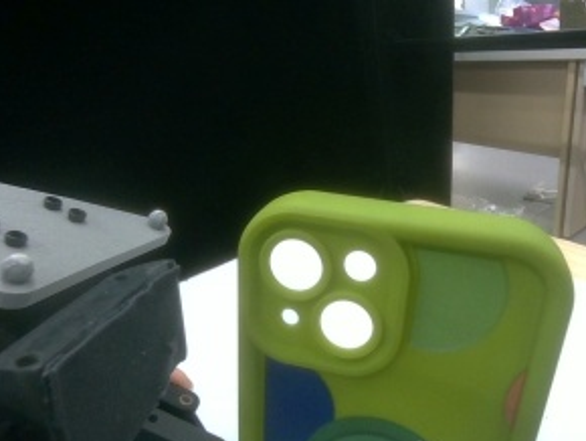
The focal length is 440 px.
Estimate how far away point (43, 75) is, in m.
0.756
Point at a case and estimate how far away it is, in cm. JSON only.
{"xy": [403, 344], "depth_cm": 9.9}
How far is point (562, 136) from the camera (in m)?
1.622
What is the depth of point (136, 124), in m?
0.907
